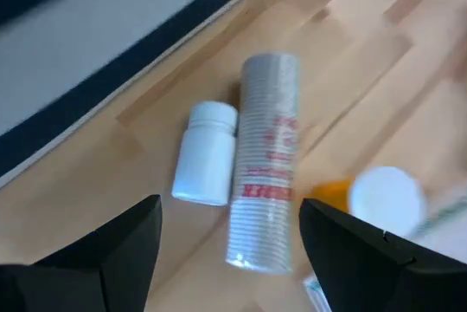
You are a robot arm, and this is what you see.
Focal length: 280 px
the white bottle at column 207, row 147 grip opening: 0.041 m
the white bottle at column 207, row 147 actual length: 0.074 m
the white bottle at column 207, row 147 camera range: 0.199 m
